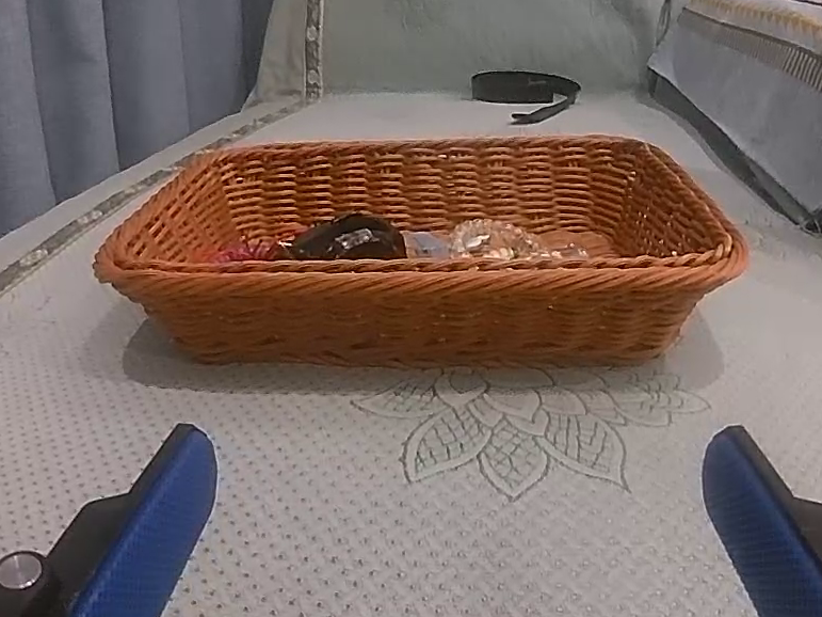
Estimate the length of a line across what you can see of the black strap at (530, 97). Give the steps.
Physical size ≈ 17.3 cm
Edge pixels: (473, 97), (576, 97)
Size in the image = 576 - 473 = 103 px
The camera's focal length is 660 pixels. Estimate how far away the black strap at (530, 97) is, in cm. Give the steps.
Distance from the camera = focal length × physical size / size in the image = 660 × 17.3 / 103 = 110.9 cm
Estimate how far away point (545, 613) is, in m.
0.17
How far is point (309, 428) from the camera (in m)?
0.26
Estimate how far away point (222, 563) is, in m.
0.19
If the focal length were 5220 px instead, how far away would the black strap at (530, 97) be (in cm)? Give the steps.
Distance from the camera = focal length × physical size / size in the image = 5220 × 17.3 / 103 = 876.8 cm
